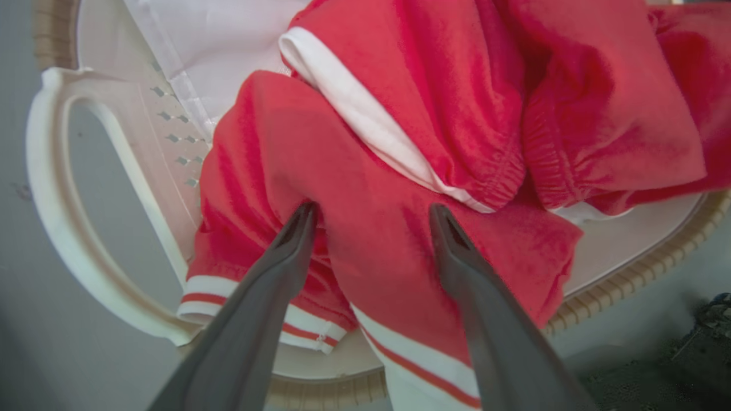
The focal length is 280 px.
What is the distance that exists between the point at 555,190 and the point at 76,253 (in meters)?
0.192

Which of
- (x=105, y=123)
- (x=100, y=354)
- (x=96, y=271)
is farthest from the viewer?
(x=100, y=354)

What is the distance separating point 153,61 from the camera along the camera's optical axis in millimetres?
134

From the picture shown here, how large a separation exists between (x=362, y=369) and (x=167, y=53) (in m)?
0.182

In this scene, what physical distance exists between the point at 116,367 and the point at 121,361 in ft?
0.036

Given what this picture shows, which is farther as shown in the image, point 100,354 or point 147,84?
point 100,354

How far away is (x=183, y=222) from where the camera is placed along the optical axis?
131 mm

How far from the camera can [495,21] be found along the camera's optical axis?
0.124 meters

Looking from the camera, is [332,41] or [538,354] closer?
[538,354]

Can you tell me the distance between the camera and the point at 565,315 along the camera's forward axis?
122mm

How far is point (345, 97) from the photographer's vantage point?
121mm

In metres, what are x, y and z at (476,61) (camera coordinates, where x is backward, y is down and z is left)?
(-0.124, -0.060, -0.049)

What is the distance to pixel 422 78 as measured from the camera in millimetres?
129

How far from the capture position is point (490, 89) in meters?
0.125

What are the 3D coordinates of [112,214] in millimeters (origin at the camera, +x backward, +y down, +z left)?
(-256, 19, 244)

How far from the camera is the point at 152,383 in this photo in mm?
280

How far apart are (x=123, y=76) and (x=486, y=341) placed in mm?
170
